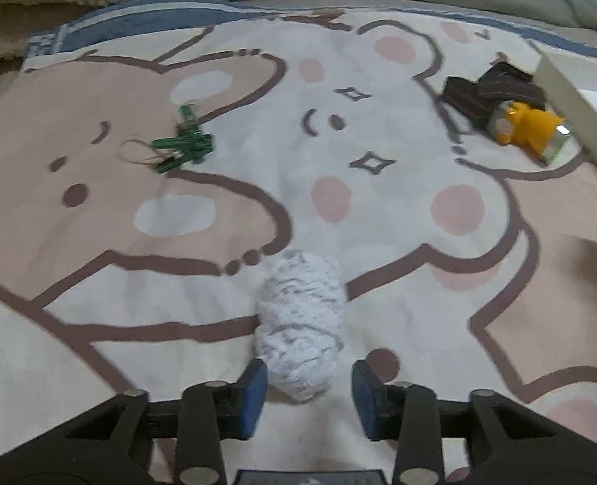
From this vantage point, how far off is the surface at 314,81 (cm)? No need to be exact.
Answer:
35 cm.
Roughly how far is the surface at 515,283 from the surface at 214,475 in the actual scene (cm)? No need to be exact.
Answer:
23 cm.
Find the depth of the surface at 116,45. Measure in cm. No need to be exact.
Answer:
38 cm.
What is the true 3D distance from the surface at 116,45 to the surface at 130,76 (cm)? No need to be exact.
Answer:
8 cm.
